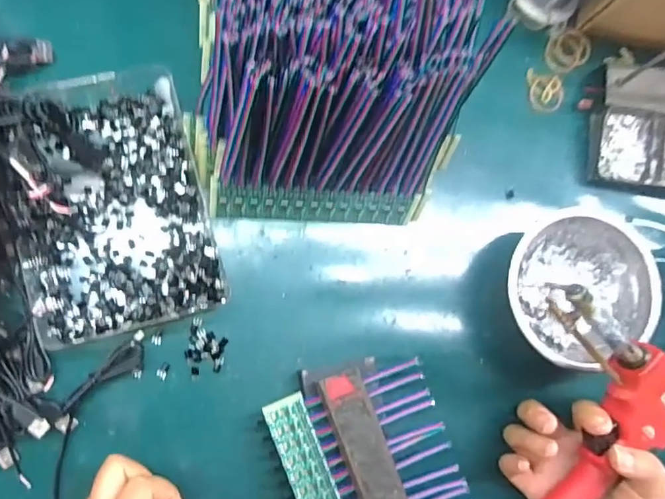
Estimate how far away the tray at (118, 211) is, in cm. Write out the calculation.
Edge pixels: (75, 77), (138, 329)
Actual size: about 19.7 cm
Size in pixels = sqrt((138 - 75)^2 + (329 - 77)^2) = 260 px
Focal length: about 490 px
Depth = focal length * actual size / size in pixels = 490 * 19.7 / 260 = 37.1 cm
